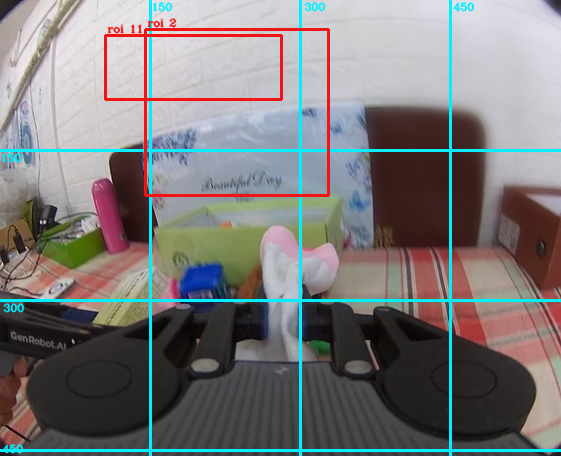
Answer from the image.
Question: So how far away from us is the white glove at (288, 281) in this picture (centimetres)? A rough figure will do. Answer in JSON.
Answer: {"answer_cm": 13}

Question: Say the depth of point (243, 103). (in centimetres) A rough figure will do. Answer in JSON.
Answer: {"answer_cm": 45}

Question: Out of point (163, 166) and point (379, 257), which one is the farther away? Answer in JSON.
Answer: {"answer": "point (163, 166)"}

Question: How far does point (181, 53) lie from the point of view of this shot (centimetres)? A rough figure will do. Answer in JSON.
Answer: {"answer_cm": 44}

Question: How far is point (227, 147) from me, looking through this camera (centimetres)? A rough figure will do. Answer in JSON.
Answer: {"answer_cm": 47}

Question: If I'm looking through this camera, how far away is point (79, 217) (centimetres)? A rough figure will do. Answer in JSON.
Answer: {"answer_cm": 70}

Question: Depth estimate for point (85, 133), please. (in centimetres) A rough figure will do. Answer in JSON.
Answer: {"answer_cm": 61}

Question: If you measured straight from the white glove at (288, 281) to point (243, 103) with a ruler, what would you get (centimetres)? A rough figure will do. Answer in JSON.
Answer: {"answer_cm": 42}

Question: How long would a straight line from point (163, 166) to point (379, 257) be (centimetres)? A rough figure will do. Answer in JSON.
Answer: {"answer_cm": 47}

